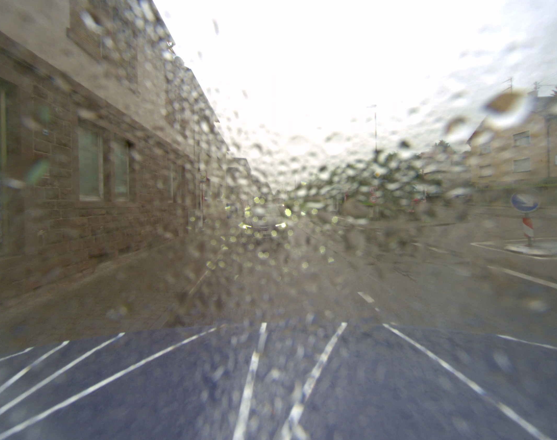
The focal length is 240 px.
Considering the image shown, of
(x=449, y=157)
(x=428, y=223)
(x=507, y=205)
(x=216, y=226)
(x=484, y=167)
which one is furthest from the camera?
(x=449, y=157)

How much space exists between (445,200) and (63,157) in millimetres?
24522

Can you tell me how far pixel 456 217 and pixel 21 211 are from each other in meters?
18.1

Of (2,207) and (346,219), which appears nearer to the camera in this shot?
(2,207)

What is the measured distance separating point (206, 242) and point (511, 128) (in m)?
34.3

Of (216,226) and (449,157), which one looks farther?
(449,157)

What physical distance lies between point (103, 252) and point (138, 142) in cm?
327

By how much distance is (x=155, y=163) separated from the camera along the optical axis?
7384 mm

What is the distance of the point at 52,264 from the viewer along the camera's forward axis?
3.71 m

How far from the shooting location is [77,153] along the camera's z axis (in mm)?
4494

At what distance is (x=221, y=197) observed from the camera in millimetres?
19848

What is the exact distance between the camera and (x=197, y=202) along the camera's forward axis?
12.2 metres

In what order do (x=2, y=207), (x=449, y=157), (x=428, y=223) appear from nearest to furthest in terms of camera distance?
(x=2, y=207) → (x=428, y=223) → (x=449, y=157)

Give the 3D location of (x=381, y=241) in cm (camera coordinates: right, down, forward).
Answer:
(871, 176, 2100)

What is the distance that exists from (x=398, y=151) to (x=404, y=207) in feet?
16.6

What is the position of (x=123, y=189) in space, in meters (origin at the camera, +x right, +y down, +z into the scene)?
(-4.19, -0.83, 6.11)

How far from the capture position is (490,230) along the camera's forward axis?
10.7 meters

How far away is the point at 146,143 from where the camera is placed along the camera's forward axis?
685 cm

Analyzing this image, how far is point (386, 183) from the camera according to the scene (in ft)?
63.1

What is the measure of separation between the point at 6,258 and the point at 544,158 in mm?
35932

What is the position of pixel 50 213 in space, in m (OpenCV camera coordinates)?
(-3.74, -0.11, 3.66)

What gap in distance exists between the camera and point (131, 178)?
20.1ft

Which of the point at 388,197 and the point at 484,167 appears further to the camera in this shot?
the point at 484,167
